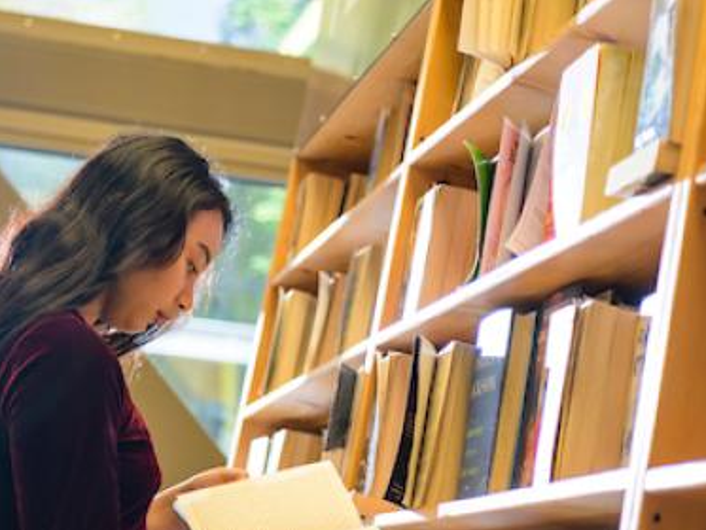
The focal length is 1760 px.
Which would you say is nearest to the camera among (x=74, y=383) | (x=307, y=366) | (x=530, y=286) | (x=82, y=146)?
(x=74, y=383)

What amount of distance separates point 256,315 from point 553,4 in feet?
9.78

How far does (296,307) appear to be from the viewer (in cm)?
384

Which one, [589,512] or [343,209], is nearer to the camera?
[589,512]

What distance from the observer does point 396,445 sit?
2560 millimetres

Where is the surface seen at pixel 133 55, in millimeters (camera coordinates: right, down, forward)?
(-643, -612, 5155)

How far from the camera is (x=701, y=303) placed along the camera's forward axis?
1627mm

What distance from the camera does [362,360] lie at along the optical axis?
117 inches

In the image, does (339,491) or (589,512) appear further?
(339,491)

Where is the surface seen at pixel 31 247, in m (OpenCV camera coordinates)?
(-0.38, -0.02, 2.10)

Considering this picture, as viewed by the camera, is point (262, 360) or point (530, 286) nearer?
point (530, 286)

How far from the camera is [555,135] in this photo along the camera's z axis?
7.07 feet

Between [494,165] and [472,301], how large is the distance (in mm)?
225

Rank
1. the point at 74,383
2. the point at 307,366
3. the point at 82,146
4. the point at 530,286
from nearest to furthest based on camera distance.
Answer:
the point at 74,383, the point at 530,286, the point at 307,366, the point at 82,146

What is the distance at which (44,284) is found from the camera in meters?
2.03

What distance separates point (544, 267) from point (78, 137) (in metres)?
3.17

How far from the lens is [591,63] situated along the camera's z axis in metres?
2.05

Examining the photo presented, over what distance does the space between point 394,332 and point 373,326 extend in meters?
0.18

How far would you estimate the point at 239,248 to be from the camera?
17.4 feet

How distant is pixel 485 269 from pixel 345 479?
1.65 ft

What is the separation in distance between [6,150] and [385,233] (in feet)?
7.10

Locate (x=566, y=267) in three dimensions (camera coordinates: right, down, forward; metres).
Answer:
(0.26, 0.00, 2.12)

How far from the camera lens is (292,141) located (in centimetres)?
520
